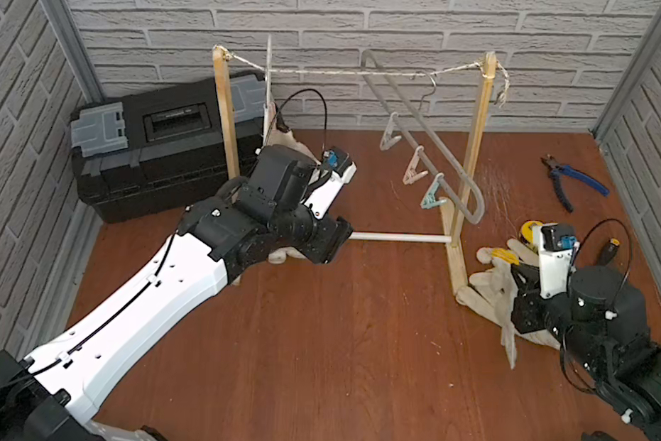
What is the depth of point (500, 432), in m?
0.818
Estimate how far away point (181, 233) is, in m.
0.520
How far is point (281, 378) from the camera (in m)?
0.866
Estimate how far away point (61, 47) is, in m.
1.047
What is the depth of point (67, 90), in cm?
108.2
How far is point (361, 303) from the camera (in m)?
0.952
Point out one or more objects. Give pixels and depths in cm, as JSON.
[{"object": "blue handled pliers", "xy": [556, 170], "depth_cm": 114.0}]
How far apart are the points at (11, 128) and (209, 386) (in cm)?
55.6
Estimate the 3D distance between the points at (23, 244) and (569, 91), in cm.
117.5
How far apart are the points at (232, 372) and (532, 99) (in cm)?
88.7
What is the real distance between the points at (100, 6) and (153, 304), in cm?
78.2
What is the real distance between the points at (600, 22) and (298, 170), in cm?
81.2
